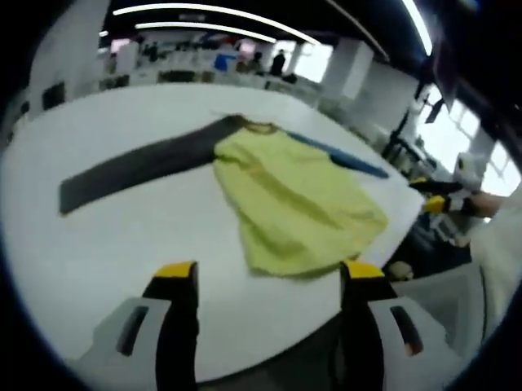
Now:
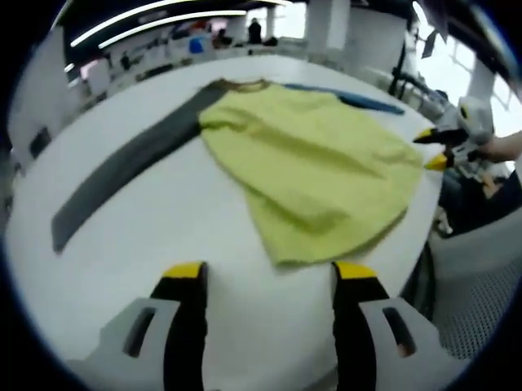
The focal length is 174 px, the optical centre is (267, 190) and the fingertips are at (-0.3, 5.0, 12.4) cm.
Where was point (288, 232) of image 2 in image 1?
[263, 250]
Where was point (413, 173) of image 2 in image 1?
[375, 229]
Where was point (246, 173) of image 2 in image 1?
[242, 203]
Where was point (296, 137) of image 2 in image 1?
[285, 185]
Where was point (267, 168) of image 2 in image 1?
[257, 204]
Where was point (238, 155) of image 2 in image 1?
[239, 188]
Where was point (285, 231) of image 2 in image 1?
[261, 249]
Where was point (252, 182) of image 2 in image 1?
[245, 211]
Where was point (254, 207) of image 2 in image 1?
[242, 229]
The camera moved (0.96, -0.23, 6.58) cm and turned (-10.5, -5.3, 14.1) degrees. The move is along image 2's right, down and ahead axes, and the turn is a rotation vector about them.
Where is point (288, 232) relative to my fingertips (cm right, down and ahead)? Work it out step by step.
In image 1: (263, 250)
Lens distortion: too large to triangulate
Depth ≈ 13.4 cm
Right of the camera = (x − centre x) × depth ÷ focal length = (288 − 267) × 13.4 ÷ 174 = 1.6 cm
Down from the camera = (y − centre y) × depth ÷ focal length = (232 − 190) × 13.4 ÷ 174 = 3.2 cm
Offset = (right, down, depth) − fingertips = (1.6, 3.2, 13.4) − (-0.3, 5.0, 12.4) = (1.9, -1.8, 1.0) cm
Between the fingers? maybe
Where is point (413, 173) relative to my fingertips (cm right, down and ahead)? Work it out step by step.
In image 1: (375, 229)
Lens distortion: too large to triangulate
Depth ≈ 19.2 cm
Right of the camera ≈ 21.8 cm
Down from the camera ≈ -2.6 cm
Offset = (right, down, depth) − fingertips = (21.8, -2.6, 19.2) − (-0.3, 5.0, 12.4) = (22.1, -7.6, 6.8) cm
Between the fingers? no
